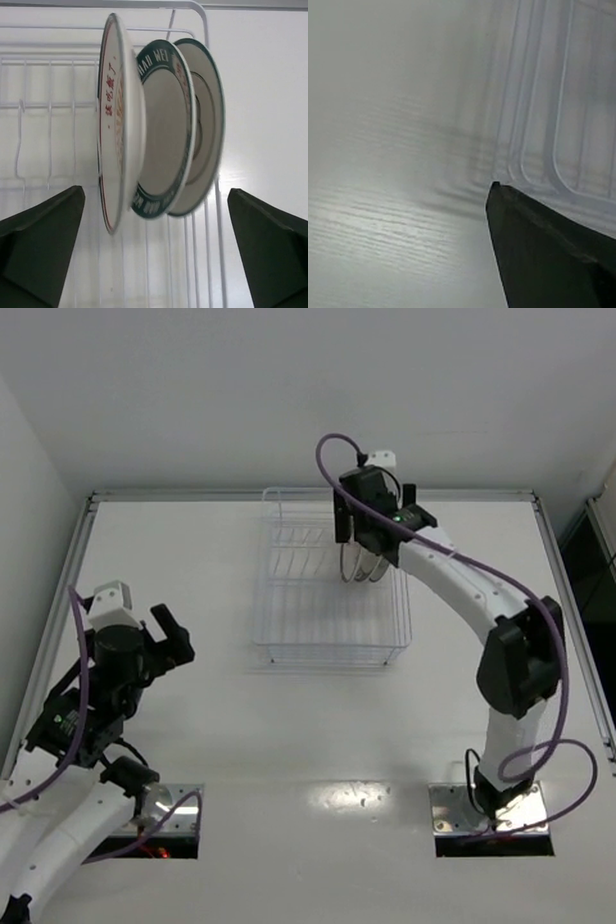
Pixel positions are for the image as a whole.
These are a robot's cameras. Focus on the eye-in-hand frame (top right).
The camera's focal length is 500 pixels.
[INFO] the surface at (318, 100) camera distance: 357 millimeters
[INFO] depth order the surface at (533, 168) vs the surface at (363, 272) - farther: The surface at (533, 168)
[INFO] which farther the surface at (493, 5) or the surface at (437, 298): The surface at (493, 5)
